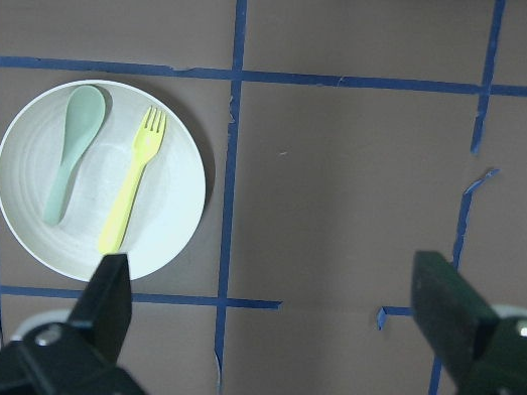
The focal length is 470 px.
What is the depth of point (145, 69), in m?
0.450
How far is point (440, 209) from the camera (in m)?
0.476
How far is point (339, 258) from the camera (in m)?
0.487
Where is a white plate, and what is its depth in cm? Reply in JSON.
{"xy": [170, 199], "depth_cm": 47.4}
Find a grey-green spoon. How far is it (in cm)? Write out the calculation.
Location: (85, 108)
Edges: (61, 218), (91, 86)
Span in pixels = √((91 - 61)² + (218 - 86)²) = 135 px
True span ≈ 13.7 cm
Depth = focal length × true span / span in pixels = 470 × 13.7 / 135 = 47.7 cm
